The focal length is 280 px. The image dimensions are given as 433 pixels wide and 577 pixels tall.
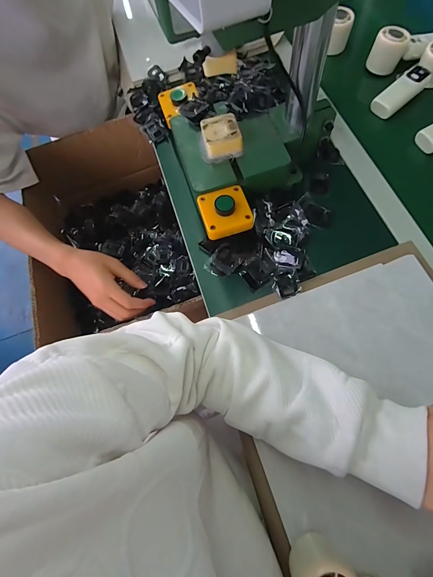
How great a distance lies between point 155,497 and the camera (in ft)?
0.68

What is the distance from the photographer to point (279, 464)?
334mm

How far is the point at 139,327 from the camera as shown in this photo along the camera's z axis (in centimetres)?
31.7

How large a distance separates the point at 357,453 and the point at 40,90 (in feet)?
2.46

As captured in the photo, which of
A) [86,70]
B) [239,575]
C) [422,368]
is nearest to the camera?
[239,575]

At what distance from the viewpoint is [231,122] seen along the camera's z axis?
409mm

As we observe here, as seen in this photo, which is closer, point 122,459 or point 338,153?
point 122,459

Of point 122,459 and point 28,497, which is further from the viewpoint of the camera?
point 122,459

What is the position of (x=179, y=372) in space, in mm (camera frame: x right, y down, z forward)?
(-34, 79, 271)

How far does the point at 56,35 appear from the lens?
48.7cm

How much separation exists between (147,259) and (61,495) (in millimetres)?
503

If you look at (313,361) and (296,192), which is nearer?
(313,361)

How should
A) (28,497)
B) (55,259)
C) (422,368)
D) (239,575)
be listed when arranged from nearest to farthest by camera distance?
(28,497) → (239,575) → (422,368) → (55,259)

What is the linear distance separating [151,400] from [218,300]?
0.20 metres

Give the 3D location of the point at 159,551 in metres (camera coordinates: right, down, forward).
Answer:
(-0.037, 0.176, 0.195)

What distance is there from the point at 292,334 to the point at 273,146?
278 mm

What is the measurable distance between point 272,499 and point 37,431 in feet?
0.94

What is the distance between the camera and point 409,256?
0.38 metres

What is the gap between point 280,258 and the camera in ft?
1.32

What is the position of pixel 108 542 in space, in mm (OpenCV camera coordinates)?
(-59, 138, 160)

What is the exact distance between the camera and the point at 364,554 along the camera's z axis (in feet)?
0.96

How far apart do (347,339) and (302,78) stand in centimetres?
35.3

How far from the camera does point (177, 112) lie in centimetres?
45.6
